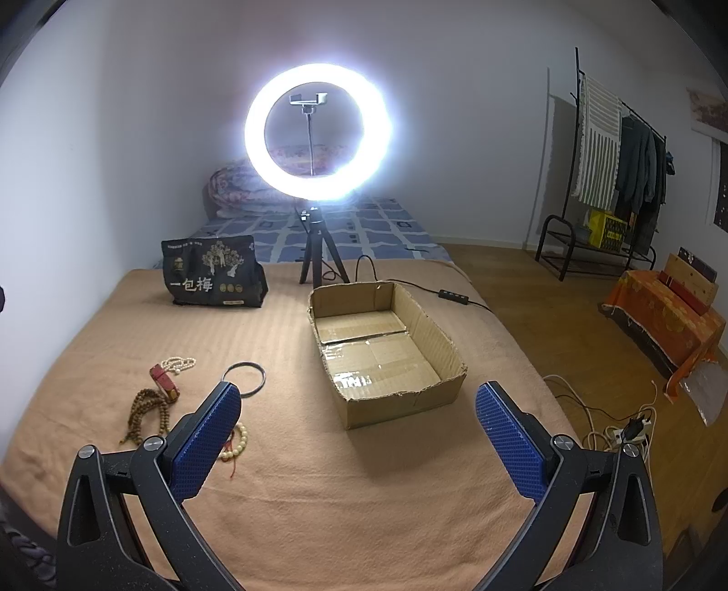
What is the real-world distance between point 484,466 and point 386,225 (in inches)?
40.09

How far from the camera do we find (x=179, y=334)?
0.462 metres

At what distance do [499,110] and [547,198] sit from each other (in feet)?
2.653

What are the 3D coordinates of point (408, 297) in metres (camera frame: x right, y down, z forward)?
(0.089, -0.009, 0.492)

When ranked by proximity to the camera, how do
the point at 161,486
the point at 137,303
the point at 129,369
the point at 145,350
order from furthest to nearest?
the point at 137,303 → the point at 145,350 → the point at 129,369 → the point at 161,486

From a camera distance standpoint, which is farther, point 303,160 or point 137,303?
point 137,303

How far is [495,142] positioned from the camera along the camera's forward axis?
153.8cm

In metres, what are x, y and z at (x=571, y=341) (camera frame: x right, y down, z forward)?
(0.962, 0.178, 0.988)

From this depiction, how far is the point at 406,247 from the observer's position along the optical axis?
0.909 m

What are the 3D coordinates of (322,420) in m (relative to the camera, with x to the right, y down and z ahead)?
(-0.046, 0.153, 0.338)

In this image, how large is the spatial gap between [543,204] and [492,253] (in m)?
0.671

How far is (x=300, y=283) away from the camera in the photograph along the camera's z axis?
2.137 ft

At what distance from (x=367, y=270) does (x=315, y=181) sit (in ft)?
0.974

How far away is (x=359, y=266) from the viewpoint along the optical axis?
735 mm

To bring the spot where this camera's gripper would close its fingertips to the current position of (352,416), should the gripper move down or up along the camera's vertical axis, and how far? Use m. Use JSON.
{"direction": "down", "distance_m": 0.096}

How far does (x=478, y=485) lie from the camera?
254mm

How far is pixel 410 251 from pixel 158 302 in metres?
0.748

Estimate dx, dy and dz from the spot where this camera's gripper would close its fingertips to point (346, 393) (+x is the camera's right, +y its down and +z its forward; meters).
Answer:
(-0.017, 0.089, 0.241)

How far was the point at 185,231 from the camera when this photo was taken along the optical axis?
100.6 cm

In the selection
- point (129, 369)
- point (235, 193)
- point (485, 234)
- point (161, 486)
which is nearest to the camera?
point (161, 486)

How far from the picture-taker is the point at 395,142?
153.3 centimetres

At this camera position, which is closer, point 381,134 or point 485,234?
point 381,134

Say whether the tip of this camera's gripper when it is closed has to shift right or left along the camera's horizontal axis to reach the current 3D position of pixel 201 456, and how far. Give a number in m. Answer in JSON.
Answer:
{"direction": "left", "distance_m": 0.052}

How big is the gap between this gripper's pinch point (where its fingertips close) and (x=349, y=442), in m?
0.226

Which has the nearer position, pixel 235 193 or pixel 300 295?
pixel 300 295

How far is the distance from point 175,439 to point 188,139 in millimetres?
1293

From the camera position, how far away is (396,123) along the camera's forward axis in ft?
4.820
